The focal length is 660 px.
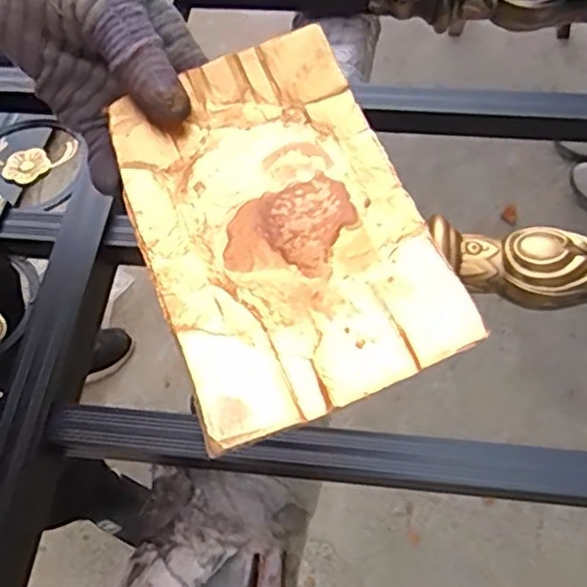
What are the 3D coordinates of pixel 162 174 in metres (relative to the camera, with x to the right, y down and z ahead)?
(-0.058, -0.053, 0.292)

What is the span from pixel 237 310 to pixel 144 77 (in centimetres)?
10.7

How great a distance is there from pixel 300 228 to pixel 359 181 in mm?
34

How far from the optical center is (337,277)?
26.8cm

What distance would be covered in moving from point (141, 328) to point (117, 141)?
2.984 feet

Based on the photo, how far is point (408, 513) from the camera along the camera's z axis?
3.350ft

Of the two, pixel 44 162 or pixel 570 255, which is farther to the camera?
pixel 44 162

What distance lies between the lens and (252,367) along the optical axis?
25.4 centimetres

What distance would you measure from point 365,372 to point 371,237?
6.1 cm

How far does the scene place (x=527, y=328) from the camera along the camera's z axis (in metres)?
1.076

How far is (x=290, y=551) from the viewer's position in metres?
0.389

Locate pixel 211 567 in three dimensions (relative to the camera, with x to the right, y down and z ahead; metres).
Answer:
(-0.044, 0.148, 0.355)

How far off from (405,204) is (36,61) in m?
0.179

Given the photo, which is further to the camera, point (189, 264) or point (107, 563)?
point (107, 563)

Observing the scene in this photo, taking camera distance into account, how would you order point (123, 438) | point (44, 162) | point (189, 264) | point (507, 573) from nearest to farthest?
point (189, 264) < point (123, 438) < point (44, 162) < point (507, 573)

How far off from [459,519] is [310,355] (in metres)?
0.864

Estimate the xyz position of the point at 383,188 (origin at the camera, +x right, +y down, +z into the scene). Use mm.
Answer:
(39, -45, 281)

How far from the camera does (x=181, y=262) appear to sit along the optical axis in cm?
27.6

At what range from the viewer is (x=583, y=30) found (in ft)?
4.397

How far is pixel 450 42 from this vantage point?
145.5 cm

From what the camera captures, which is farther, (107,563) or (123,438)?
(107,563)

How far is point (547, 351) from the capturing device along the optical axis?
42.63 inches

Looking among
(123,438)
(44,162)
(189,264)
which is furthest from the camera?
(44,162)
